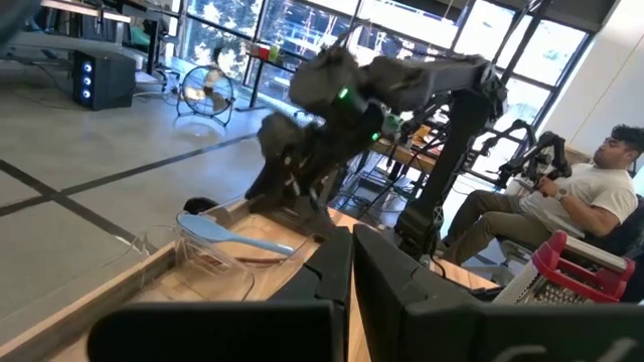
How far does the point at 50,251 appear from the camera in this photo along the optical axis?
148.8 centimetres

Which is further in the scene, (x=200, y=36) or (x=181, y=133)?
(x=200, y=36)

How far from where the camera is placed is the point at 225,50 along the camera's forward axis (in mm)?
4625

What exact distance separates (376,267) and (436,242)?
64.6 cm

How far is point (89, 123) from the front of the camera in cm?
271.7

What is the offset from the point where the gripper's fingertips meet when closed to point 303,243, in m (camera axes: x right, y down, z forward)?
(-0.055, 0.111, 0.602)

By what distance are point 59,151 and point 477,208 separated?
2.87 m

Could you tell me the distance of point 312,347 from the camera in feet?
0.12

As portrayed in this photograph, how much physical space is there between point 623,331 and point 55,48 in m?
3.69

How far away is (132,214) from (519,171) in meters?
2.19

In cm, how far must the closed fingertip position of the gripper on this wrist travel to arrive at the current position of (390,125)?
32.5

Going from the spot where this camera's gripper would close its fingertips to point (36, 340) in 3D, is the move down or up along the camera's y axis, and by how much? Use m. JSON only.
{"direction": "down", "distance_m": 0.152}

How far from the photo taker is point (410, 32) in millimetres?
3934

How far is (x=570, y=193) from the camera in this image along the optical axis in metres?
1.70

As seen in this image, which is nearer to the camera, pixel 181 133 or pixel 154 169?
pixel 154 169

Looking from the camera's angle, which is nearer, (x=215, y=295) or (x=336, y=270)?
(x=336, y=270)

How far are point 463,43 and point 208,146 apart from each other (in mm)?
3096

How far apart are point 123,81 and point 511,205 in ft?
11.47

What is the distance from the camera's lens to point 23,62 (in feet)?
9.05

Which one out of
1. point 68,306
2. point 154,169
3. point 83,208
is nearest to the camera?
point 68,306

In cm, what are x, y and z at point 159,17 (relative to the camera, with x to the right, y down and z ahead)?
(-182.0, -184.3, 356.9)

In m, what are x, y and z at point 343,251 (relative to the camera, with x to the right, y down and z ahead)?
(0.005, 0.017, 0.083)

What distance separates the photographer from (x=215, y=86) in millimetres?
3588

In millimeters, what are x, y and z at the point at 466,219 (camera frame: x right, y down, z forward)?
(974, 244, 2226)

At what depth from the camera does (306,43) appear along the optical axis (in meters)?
4.35

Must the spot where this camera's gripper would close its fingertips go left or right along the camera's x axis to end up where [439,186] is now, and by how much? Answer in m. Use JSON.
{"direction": "right", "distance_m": 0.213}

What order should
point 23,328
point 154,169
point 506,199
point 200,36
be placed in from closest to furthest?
point 23,328 < point 506,199 < point 154,169 < point 200,36
